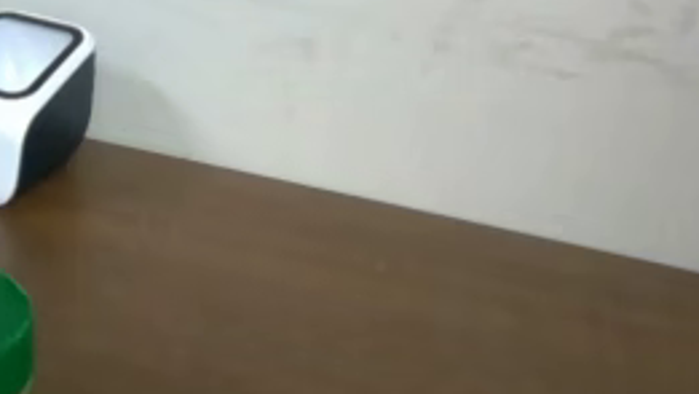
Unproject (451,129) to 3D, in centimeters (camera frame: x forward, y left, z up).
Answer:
(60.6, -6.6, 4.4)

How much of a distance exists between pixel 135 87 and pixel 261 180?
0.11 m

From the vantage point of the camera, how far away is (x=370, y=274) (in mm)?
533

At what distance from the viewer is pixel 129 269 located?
47.7cm

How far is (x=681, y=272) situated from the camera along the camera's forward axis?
24.75 inches

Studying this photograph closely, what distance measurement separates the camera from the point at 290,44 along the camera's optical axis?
0.59m

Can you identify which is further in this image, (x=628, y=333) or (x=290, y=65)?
(x=290, y=65)

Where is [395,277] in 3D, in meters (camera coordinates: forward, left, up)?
(0.536, -0.026, -0.049)

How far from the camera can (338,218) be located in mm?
596

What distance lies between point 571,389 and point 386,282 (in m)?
0.12

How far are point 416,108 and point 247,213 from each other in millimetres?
133

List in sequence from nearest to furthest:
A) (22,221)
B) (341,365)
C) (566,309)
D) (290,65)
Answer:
(341,365) → (22,221) → (566,309) → (290,65)

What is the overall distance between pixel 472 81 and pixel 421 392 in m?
0.24

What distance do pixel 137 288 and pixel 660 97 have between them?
347 mm

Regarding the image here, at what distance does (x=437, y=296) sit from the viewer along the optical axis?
20.70 inches

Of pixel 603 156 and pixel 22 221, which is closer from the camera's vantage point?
pixel 22 221

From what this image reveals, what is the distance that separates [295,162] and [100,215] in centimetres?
15.5

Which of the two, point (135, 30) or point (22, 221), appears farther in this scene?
point (135, 30)

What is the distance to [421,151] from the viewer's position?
2.013 ft

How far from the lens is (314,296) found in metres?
0.49

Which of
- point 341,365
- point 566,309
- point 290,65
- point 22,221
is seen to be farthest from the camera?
point 290,65

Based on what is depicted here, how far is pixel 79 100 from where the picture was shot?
56.3 cm

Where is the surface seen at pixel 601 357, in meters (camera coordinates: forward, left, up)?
(0.501, -0.137, -0.089)
